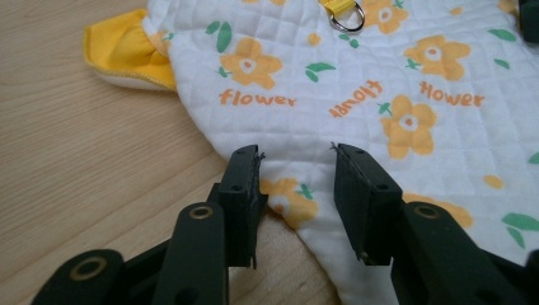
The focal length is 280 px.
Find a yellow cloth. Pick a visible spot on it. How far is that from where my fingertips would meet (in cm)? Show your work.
Where the fingertips would meet: pixel (293, 170), depth: about 11.4 cm
Yellow cloth: pixel (122, 54), depth: about 13.7 cm
Forward = object depth - fingertip depth = 13.7 - 11.4 = 2.3 cm
Right of the fingertips: about -8.3 cm
Down from the fingertips: about -5.7 cm
Total distance = sqrt(forward^2 + right^2 + down^2) = sqrt(2.3^2 + (-8.3)^2 + (-5.7)^2) = 10.3 cm
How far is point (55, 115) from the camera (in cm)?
13.5
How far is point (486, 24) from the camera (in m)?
0.146
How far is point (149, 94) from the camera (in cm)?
14.1
